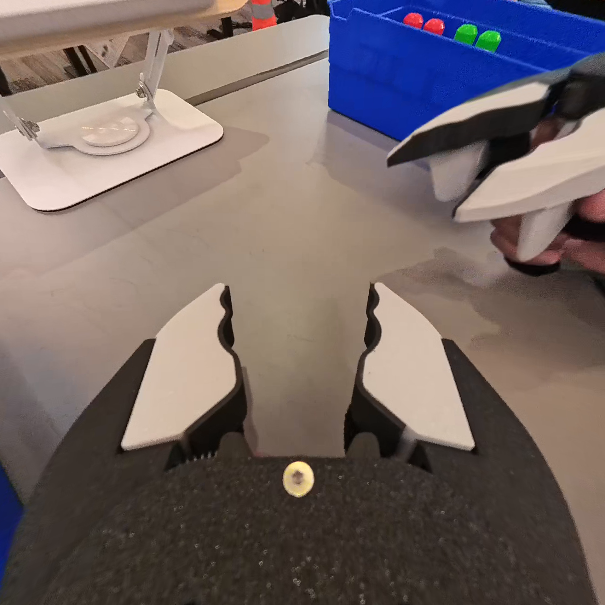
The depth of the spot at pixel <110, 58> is 161 cm.
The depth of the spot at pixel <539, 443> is 17 cm.
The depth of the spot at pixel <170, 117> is 33 cm.
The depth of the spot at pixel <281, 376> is 18 cm.
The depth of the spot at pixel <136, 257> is 23 cm.
